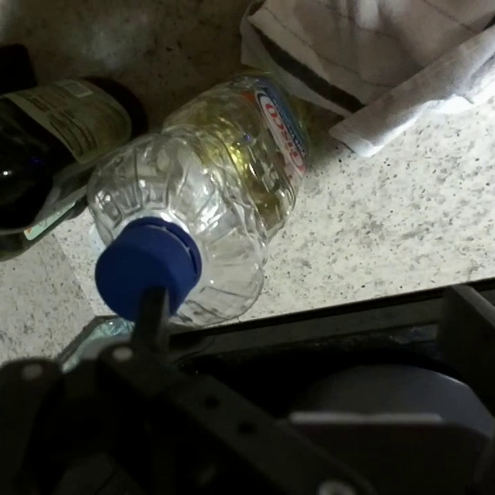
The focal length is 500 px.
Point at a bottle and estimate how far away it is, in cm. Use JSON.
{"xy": [16, 148], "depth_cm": 32.5}
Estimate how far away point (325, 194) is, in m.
0.450
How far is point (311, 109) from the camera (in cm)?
42.5
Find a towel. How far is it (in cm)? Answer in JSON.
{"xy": [386, 60], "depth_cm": 35.5}
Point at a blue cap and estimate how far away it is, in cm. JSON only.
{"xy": [150, 258], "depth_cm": 20.1}
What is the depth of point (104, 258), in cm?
20.8
